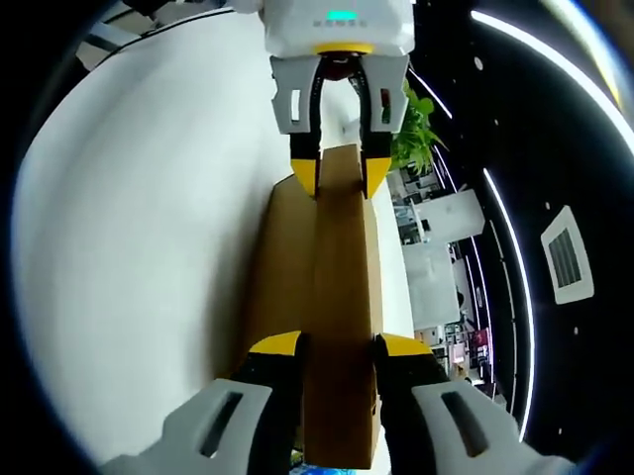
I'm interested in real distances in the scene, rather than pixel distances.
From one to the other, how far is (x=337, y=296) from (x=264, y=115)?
337 millimetres

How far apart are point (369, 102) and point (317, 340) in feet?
0.56

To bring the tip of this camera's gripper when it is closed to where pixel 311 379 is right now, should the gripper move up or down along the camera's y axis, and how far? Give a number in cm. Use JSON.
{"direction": "down", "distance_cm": 2.2}

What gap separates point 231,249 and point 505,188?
166.67 inches

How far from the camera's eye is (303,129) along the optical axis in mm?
144

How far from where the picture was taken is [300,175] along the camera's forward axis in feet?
0.56

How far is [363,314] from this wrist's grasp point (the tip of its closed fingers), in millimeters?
21

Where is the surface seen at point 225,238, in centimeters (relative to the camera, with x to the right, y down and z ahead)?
(-11.3, -0.3, 20.1)

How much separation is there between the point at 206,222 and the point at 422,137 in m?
0.68

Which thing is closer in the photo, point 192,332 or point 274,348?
point 274,348

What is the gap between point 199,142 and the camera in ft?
0.61

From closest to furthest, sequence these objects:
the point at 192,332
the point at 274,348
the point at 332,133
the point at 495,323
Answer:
1. the point at 274,348
2. the point at 192,332
3. the point at 332,133
4. the point at 495,323

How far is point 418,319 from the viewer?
0.93 meters

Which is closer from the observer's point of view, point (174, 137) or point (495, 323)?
point (174, 137)

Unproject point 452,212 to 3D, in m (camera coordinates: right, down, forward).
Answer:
(3.154, -0.774, 4.789)

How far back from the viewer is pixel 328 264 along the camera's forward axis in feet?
0.46

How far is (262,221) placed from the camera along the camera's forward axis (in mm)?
256

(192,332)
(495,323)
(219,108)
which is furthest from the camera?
(495,323)

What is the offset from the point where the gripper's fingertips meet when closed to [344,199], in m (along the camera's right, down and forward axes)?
(-0.001, -0.091, 0.047)

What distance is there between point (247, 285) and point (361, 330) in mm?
149

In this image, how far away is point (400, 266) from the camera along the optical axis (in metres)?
0.90

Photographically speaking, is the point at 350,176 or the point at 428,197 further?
the point at 428,197

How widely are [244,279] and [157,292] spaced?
0.10 metres

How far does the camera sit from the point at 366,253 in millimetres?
137

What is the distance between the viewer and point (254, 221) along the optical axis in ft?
0.80

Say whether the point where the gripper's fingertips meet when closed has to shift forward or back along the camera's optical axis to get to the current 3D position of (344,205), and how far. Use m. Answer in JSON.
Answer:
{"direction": "forward", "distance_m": 0.042}

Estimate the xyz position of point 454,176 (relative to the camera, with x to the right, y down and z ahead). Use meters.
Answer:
(3.188, -1.699, 4.579)
